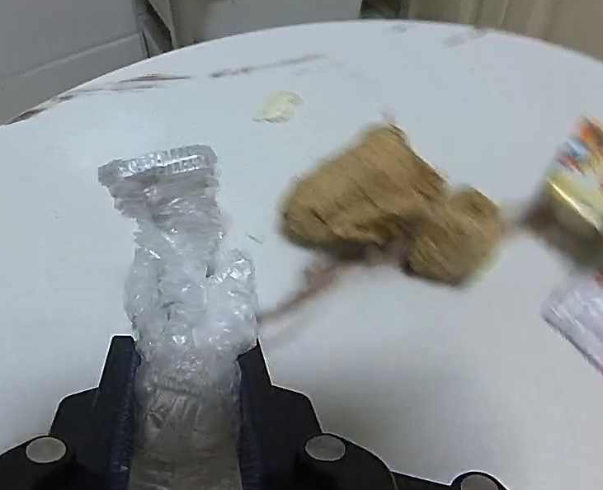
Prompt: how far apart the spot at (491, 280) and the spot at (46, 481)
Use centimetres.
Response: 13.4 centimeters

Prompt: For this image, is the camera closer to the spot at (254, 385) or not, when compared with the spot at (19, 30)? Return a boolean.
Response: true

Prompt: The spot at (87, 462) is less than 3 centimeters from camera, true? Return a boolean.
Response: false

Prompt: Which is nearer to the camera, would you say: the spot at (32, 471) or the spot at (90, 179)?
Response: the spot at (32, 471)

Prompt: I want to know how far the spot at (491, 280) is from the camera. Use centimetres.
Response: 15.3 centimeters

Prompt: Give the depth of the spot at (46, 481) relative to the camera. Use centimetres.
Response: 6.5 centimeters

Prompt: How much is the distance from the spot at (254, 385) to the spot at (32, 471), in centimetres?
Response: 4.7 centimeters

